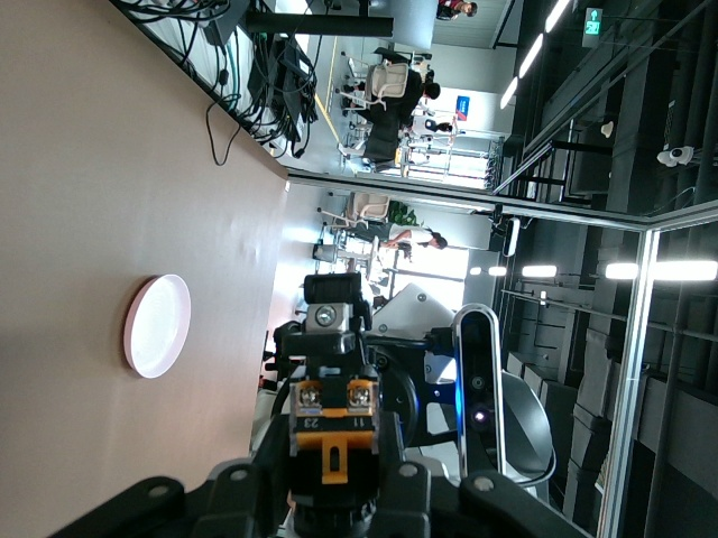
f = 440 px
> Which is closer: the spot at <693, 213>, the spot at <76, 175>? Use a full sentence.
Comparing how far the spot at <693, 213> and the spot at <76, 175> are from the camera, the nearer is the spot at <76, 175>.
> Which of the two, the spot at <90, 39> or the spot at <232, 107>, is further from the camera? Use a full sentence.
Of the two, the spot at <90, 39> and the spot at <232, 107>, the farther is the spot at <232, 107>.
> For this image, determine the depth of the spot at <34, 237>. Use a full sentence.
The distance between the lens and the spot at <34, 237> is 49.2 centimeters.
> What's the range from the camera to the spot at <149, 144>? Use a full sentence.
The camera is separated from the spot at <149, 144> by 67.9 centimeters.
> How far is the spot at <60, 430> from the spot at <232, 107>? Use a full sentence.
The Euclidean distance from the spot at <60, 430> to the spot at <232, 107> measures 70.9 centimeters.
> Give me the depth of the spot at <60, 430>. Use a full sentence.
The camera is separated from the spot at <60, 430> by 57.5 centimeters.
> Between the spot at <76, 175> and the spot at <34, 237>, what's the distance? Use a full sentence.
Going straight from the spot at <76, 175> to the spot at <34, 237> covers 9.7 centimeters.
